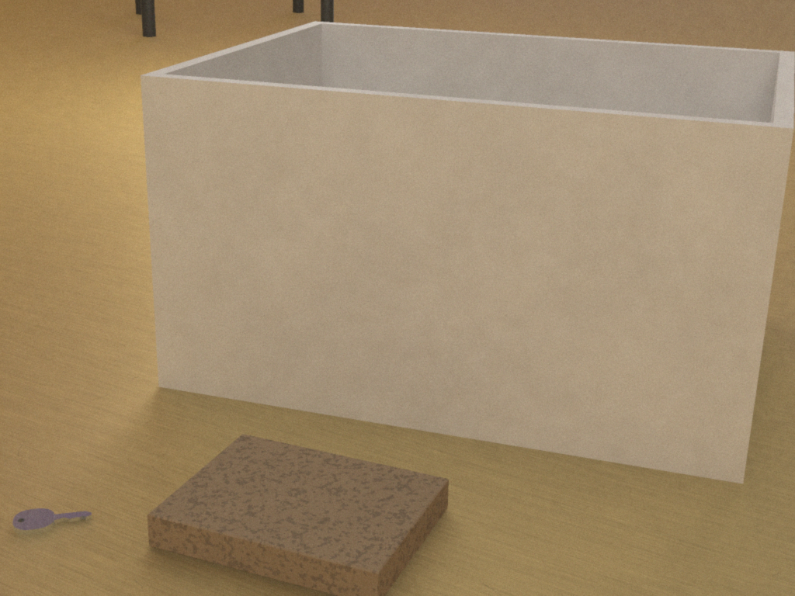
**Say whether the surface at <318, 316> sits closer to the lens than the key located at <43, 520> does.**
no

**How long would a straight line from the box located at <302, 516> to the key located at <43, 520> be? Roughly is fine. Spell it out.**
six inches

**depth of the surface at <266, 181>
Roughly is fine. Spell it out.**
twenty-nine inches

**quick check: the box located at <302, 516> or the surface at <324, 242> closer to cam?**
the box located at <302, 516>

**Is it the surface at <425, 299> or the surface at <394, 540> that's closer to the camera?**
the surface at <394, 540>

